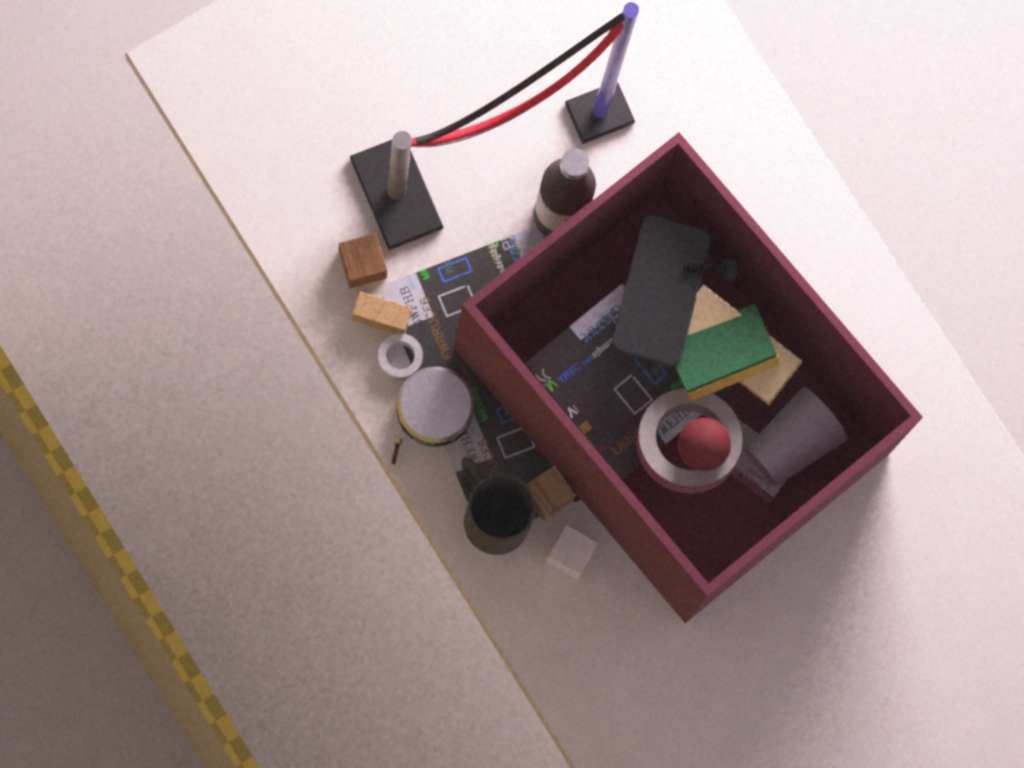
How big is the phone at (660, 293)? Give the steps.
Physical size ≈ 15.8 cm
Opposite edges: (644, 359), (678, 222)
Size in the image = √((678 - 644)² + (359 - 222)²) = 141 px
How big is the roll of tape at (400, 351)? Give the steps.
Physical size ≈ 5.0 cm
Opposite edges: (400, 334), (400, 379)
Size in the image = 379 - 334 = 45 px
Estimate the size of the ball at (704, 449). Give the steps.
Physical size ≈ 5.5 cm
Opposite edges: (704, 418), (704, 470)
Size in the image = 470 - 418 = 52 px
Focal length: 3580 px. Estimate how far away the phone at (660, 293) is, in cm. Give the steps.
Distance from the camera = focal length × physical size / size in the image = 3580 × 15.8 / 141 = 401.2 cm
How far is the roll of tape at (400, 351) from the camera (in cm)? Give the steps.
Distance from the camera = focal length × physical size / size in the image = 3580 × 5.0 / 45 = 397.8 cm
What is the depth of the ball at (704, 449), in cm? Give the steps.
Distance from the camera = focal length × physical size / size in the image = 3580 × 5.5 / 52 = 378.7 cm
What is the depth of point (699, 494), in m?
3.966
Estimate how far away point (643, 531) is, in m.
3.780
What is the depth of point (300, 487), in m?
4.583
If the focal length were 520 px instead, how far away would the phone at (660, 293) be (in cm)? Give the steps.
Distance from the camera = focal length × physical size / size in the image = 520 × 15.8 / 141 = 58.3 cm
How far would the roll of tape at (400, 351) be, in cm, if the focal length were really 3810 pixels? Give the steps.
Distance from the camera = focal length × physical size / size in the image = 3810 × 5.0 / 45 = 423.3 cm
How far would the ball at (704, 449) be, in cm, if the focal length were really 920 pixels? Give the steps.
Distance from the camera = focal length × physical size / size in the image = 920 × 5.5 / 52 = 97.3 cm
